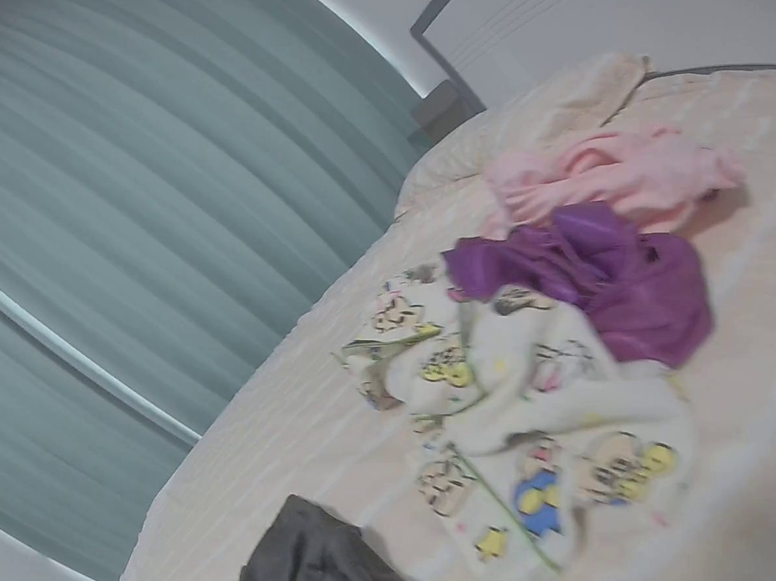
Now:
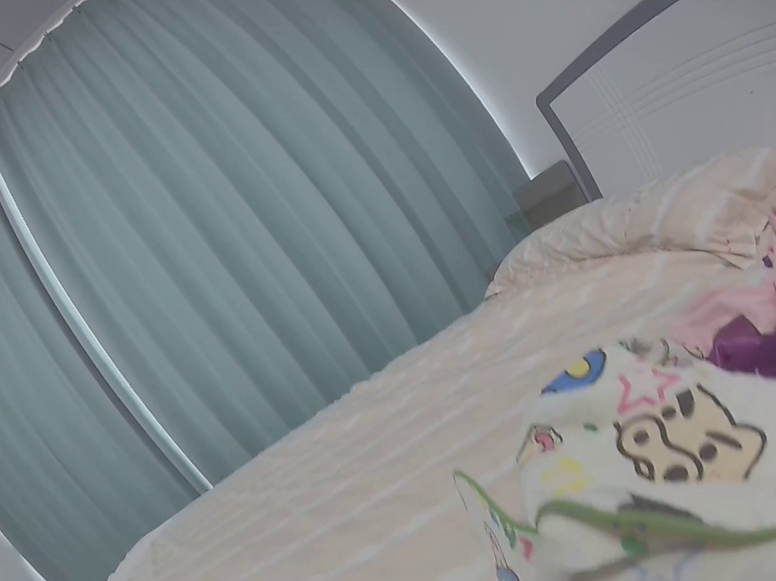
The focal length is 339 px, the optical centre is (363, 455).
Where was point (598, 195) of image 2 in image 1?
[479, 109]
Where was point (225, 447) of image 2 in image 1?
[205, 401]
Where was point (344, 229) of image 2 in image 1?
[260, 183]
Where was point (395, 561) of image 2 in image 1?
[330, 415]
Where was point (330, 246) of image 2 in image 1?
[252, 201]
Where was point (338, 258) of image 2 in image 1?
[262, 210]
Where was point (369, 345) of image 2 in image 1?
[308, 280]
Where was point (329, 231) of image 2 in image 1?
[247, 188]
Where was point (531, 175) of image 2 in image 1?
[422, 95]
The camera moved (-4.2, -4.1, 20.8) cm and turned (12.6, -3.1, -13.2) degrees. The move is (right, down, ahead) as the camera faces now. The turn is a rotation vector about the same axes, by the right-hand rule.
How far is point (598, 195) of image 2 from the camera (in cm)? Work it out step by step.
Same point in image 1: (479, 109)
Lens distortion: too large to triangulate
Depth by eye ≈ 71.8 cm
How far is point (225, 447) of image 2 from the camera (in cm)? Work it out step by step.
Same point in image 1: (205, 401)
Lens distortion: too large to triangulate
Depth by eye ≈ 136.2 cm
